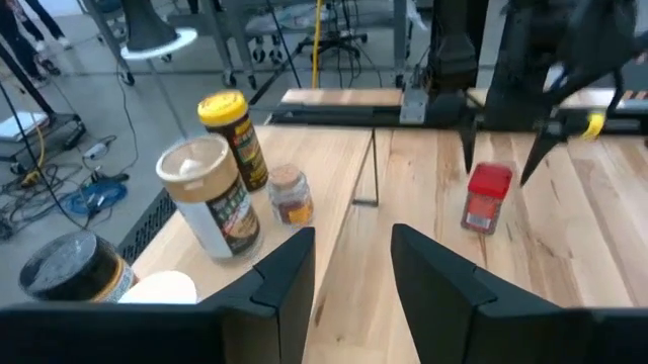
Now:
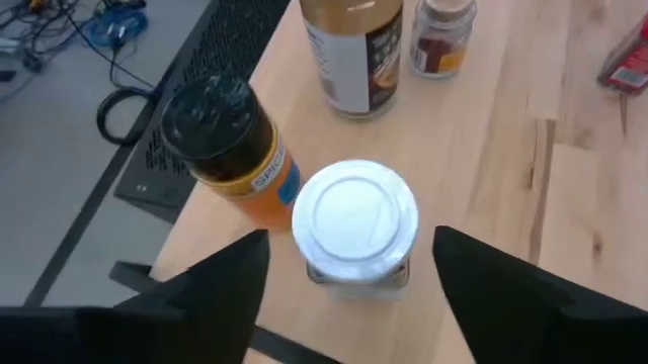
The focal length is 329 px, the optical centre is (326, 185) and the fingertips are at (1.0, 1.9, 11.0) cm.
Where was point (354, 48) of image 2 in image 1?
[202, 211]
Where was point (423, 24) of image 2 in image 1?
[273, 195]
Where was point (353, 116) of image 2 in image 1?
[223, 261]
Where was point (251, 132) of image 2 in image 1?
[88, 270]
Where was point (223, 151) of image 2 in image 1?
[60, 283]
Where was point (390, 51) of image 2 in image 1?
[233, 211]
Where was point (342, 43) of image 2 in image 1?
[195, 209]
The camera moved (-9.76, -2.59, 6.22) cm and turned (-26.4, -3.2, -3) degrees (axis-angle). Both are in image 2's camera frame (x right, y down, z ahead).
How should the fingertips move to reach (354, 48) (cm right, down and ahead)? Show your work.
Same point in image 1: (202, 211)
Lens distortion: small
Without the rotation = (202, 211) rotated by (26.4, 3.2, 3) degrees = (217, 47)
Parallax in x = 217 - 354 = -137 px
Pixels from centre = 217 - 326 = -109 px
Depth = (focal length · move right - pixels from centre · move ahead) / parallax = (329 · (-9.76) - (-109) · 6.22) / (-137) = (-3211.04 - (-677.98)) / (-137) = -2533.06 / (-137) = 18.5 cm
Right of the camera = (x - centre x) · depth / focal length = (354 - 326) · 18.5 / 329 = 1.6 cm
Down from the camera = (y - centre y) · depth / focal length = (48 - 185) · 18.5 / 329 = -7.7 cm
From the fingertips = (right, down, depth) - fingertips = (1.6, -7.7, 18.5) - (1.0, 1.9, 11.0) = (0.6, -9.6, 7.5) cm
If I closed now, would that point be between the fingertips? no
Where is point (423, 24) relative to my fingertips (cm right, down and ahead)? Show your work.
Same point in image 1: (273, 195)
Lens distortion: small
Without the rotation = (273, 195) rotated by (26.4, 3.2, 3) degrees = (291, 32)
Parallax in x = 291 - 423 = -132 px
Pixels from centre = 291 - 326 = -35 px
Depth = (focal length · move right - pixels from centre · move ahead) / parallax = (329 · (-9.76) - (-35) · 6.22) / (-132) = (-3211.04 - (-217.7)) / (-132) = -2993.34 / (-132) = 22.7 cm
Right of the camera = (x - centre x) · depth / focal length = (423 - 326) · 22.7 / 329 = 6.7 cm
Down from the camera = (y - centre y) · depth / focal length = (24 - 185) · 22.7 / 329 = -11.1 cm
From the fingertips = (right, down, depth) - fingertips = (6.7, -11.1, 22.7) - (1.0, 1.9, 11.0) = (5.7, -13.0, 11.7) cm
If I closed now, would that point be between the fingertips? no
